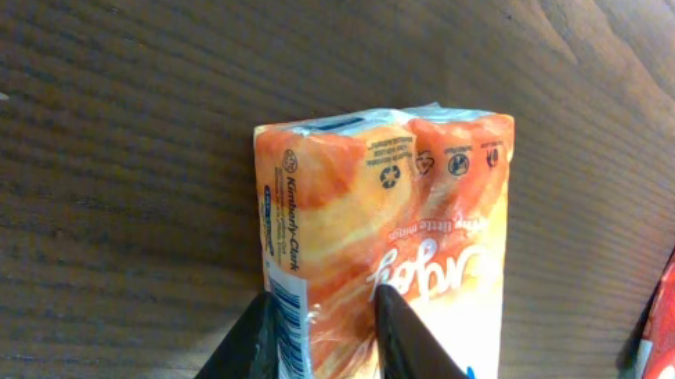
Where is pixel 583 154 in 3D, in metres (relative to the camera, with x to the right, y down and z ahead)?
(0.093, -0.014, 0.173)

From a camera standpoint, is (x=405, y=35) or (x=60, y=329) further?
(x=405, y=35)

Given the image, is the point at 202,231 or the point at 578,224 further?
the point at 578,224

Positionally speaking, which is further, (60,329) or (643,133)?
(643,133)

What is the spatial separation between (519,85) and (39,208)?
0.134 metres

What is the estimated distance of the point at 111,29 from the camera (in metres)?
0.075

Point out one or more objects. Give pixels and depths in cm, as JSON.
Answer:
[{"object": "orange tissue pack", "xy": [430, 222], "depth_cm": 9.6}]

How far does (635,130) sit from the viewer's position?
0.638 feet

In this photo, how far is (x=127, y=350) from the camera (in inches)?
3.53

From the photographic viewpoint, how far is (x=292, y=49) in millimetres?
96

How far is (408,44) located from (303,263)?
0.065 metres

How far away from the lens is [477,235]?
0.340 feet

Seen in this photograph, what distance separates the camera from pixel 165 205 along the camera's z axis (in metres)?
0.087

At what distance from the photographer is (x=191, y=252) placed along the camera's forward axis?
0.093m

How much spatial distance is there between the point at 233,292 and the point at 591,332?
0.177 m

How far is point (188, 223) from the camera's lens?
91 millimetres

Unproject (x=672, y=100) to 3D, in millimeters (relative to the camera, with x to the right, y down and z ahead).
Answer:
(153, -41, 209)
